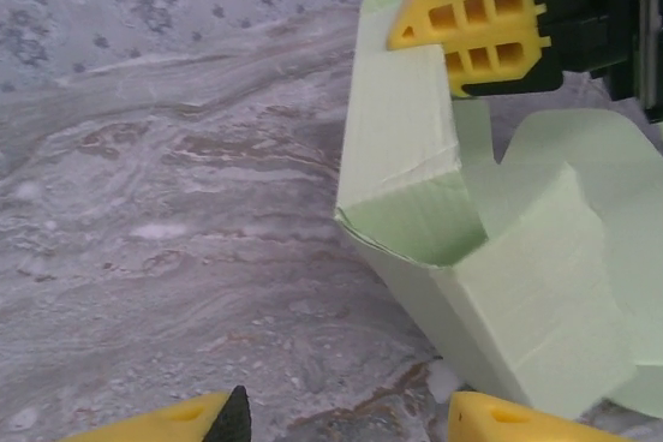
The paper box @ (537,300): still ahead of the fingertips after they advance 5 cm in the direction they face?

No

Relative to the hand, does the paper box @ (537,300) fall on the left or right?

Right

